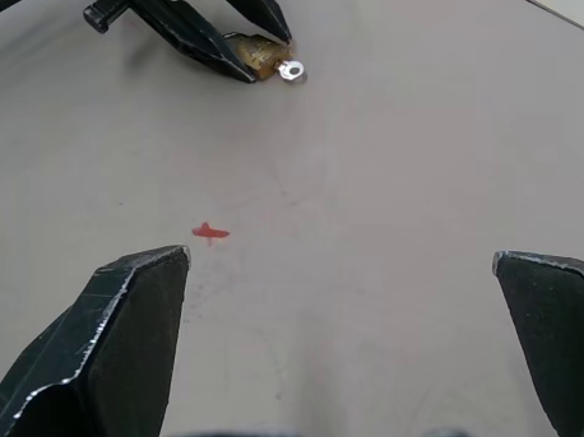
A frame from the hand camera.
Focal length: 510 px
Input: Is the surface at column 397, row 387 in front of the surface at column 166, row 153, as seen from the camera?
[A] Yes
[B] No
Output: [A]
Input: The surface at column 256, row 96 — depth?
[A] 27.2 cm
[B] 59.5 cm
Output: [A]
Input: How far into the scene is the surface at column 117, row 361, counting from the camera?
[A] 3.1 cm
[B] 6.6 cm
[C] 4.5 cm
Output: [B]
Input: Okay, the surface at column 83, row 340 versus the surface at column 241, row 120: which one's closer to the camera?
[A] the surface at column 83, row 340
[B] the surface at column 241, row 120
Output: [A]
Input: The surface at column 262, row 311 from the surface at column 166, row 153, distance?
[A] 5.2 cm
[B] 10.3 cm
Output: [B]
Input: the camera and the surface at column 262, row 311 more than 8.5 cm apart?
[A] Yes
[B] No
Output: [A]
